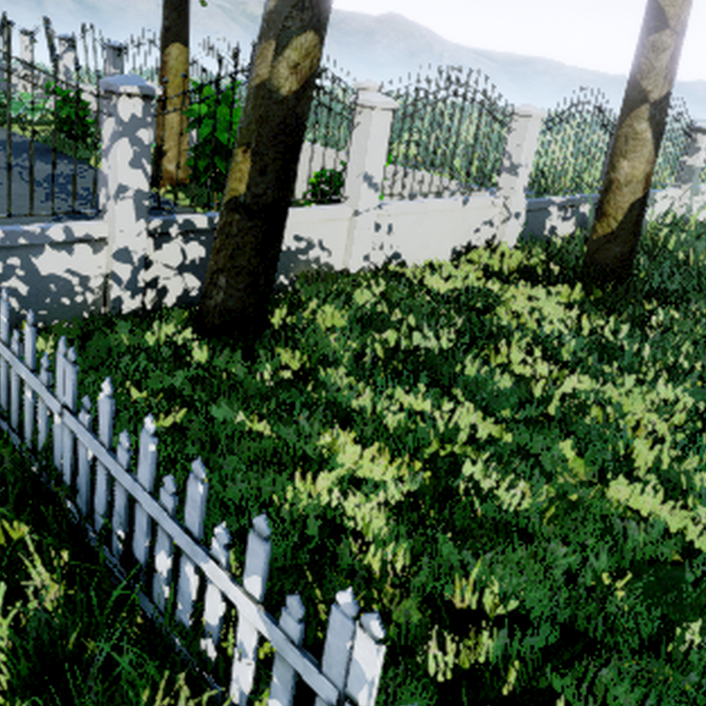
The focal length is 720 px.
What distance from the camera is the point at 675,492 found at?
5.42 metres

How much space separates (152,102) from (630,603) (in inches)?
212

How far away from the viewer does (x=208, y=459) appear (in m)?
5.01

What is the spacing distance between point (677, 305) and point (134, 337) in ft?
22.4

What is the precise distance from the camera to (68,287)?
21.6 feet

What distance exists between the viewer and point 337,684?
9.07 ft

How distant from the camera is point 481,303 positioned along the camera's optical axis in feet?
28.3

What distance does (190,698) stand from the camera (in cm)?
319

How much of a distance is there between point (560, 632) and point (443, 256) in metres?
7.08

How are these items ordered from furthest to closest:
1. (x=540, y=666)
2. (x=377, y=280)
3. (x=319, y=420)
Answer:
(x=377, y=280) → (x=319, y=420) → (x=540, y=666)

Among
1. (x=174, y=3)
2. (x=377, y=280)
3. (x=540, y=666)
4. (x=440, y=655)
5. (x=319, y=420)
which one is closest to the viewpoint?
(x=440, y=655)

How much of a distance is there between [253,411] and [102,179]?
2.83 meters

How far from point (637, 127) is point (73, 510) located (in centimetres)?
784

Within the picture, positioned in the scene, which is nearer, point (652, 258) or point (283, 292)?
point (283, 292)

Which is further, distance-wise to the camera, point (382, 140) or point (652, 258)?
point (652, 258)

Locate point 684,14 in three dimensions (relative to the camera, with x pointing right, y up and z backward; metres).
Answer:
(3.80, 3.96, -8.40)

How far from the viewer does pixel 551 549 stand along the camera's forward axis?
15.0 ft

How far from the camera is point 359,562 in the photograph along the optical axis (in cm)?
409

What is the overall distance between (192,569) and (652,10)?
829 cm

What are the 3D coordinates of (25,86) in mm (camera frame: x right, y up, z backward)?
(-11501, 9370, -23423)

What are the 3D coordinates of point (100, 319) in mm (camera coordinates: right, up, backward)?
(-2418, 343, -6651)

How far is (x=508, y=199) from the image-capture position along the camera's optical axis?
11167mm
